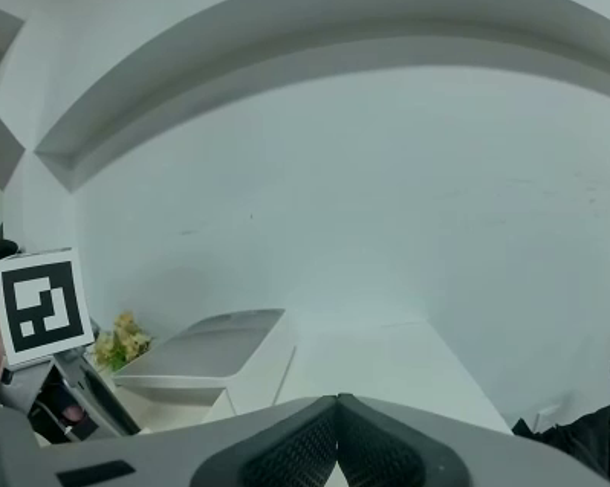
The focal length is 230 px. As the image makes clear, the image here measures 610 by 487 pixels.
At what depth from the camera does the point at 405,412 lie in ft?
0.23

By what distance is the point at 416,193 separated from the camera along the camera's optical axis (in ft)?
1.42

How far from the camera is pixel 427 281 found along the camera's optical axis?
42.9 centimetres

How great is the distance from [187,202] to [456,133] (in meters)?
0.62

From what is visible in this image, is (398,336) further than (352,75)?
No

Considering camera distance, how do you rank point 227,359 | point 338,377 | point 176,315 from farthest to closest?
point 176,315
point 338,377
point 227,359

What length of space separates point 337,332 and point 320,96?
1.672 ft

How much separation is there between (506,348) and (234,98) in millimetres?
873

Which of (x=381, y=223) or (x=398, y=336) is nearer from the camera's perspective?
(x=398, y=336)

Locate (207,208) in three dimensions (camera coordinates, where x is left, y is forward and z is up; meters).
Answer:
(0.230, 0.540, 0.086)

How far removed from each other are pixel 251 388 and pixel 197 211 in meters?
0.44

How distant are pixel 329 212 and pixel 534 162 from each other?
18.78 inches

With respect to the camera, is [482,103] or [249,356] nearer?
[249,356]

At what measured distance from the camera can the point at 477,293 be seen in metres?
0.40

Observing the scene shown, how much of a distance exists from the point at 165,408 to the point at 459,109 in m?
0.74

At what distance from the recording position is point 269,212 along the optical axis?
19.83 inches

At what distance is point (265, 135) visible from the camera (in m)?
0.50

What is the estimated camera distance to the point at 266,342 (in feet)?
0.98

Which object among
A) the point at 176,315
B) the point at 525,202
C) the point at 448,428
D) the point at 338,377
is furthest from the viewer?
the point at 176,315

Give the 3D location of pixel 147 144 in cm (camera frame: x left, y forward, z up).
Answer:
(43.6, 58.1, 28.5)

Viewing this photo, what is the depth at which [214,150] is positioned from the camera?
0.53 meters

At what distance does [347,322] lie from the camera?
0.47 metres

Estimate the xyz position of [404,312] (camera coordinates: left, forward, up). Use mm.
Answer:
(-209, 441, -142)
